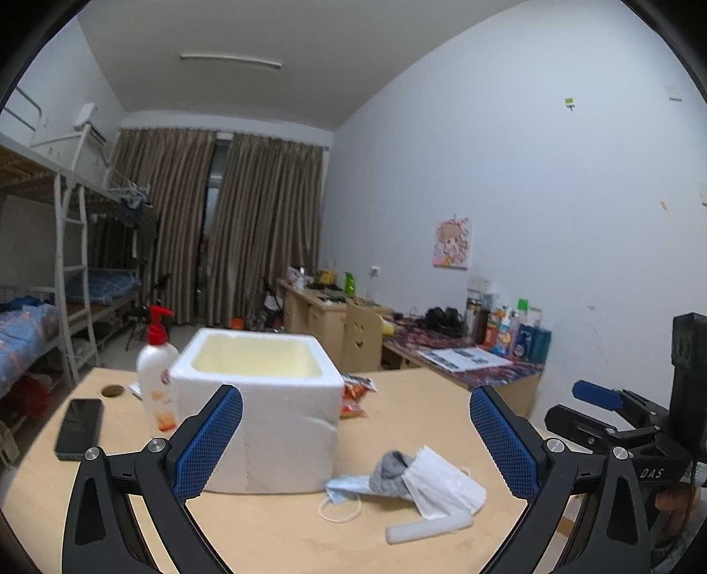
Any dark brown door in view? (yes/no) no
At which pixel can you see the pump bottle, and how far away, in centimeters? <155, 384>, 28cm
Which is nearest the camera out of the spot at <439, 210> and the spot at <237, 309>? the spot at <439, 210>
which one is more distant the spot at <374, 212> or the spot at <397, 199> the spot at <374, 212>
